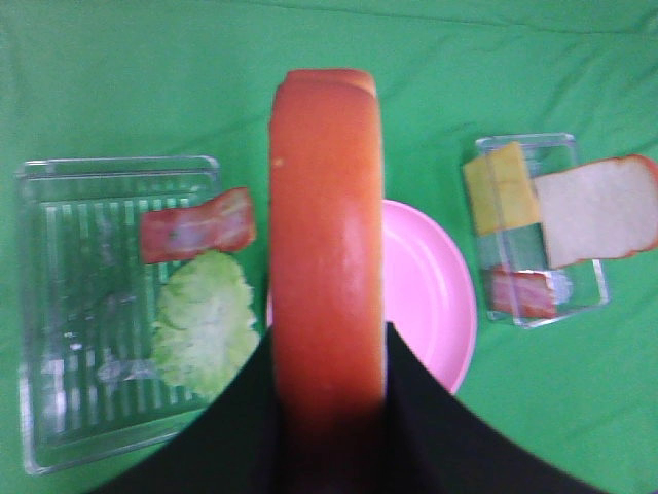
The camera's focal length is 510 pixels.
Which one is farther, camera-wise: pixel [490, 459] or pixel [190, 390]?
pixel [190, 390]

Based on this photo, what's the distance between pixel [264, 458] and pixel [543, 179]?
23 inches

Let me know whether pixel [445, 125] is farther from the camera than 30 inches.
no

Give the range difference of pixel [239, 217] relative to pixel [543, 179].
-9 inches

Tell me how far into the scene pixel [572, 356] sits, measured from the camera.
23 inches

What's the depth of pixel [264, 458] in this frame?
3 inches

